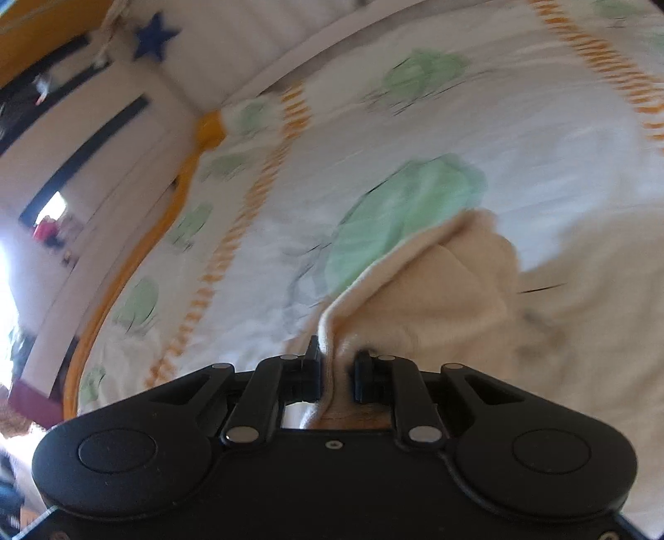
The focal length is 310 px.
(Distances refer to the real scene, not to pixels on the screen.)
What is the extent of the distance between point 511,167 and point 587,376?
25.3cm

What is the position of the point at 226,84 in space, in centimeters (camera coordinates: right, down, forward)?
(-44.3, -76.2, 102.7)

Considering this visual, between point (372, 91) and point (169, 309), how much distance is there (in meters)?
0.756

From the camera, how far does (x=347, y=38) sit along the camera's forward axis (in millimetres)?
784

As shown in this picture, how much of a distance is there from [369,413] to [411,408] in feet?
0.174

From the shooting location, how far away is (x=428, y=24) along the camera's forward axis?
24.04 inches

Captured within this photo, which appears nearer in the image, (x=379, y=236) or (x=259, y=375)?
(x=259, y=375)

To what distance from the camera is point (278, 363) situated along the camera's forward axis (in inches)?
3.66

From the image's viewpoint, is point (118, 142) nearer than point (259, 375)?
No

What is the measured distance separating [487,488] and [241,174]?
0.922 m

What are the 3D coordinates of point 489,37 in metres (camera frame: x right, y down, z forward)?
(0.385, -0.593, 0.539)

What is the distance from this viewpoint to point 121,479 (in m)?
0.036

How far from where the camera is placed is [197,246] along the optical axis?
0.721 m

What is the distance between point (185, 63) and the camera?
0.951 meters

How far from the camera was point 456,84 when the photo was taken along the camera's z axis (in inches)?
20.46

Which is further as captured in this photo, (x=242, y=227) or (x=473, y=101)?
(x=242, y=227)

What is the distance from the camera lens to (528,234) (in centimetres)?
25.0
